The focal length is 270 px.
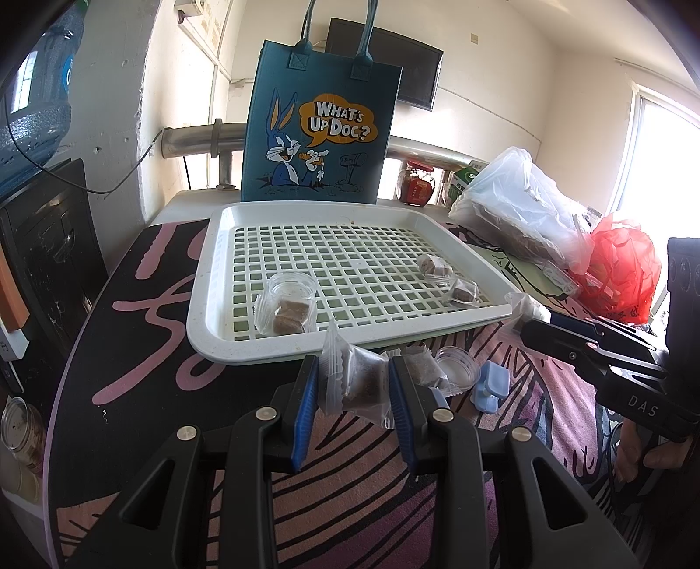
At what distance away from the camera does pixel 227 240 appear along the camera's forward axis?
0.281m

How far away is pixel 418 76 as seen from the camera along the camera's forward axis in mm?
1226

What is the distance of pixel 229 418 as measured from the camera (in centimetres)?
13.9

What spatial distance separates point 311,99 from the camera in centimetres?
36.9

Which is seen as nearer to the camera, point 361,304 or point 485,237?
point 361,304

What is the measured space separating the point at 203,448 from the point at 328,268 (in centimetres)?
22.6

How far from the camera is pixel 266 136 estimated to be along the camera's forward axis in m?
0.376

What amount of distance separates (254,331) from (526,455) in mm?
180

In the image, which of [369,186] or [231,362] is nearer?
[231,362]

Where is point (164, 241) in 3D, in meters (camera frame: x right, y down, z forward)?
(-0.240, -0.067, 0.280)

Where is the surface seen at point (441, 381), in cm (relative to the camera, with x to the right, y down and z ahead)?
(6.3, 6.1, 17.4)

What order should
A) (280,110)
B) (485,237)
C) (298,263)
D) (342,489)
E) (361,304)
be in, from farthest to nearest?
1. (485,237)
2. (280,110)
3. (298,263)
4. (361,304)
5. (342,489)

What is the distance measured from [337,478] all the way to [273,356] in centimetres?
7.9

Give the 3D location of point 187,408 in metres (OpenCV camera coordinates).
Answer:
(-0.103, 0.072, 0.135)

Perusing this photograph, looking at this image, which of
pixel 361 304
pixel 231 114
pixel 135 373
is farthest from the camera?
pixel 231 114

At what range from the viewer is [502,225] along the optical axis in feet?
1.462

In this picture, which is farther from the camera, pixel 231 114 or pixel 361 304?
pixel 231 114

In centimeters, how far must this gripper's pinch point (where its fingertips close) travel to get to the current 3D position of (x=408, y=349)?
7.7

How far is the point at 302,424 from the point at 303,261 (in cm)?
21.8

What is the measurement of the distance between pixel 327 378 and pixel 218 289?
0.451 ft

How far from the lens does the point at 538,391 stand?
19.3cm

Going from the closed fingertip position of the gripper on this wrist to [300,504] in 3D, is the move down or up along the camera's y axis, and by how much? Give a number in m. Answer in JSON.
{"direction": "down", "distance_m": 0.075}

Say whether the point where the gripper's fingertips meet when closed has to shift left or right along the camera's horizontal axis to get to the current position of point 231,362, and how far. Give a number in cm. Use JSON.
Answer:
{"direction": "left", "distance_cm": 6.7}

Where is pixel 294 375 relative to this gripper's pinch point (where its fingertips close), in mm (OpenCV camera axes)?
(-40, 22, 46)

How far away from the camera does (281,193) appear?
0.441m

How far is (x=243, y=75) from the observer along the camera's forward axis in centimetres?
102.1

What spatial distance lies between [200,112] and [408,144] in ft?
2.099
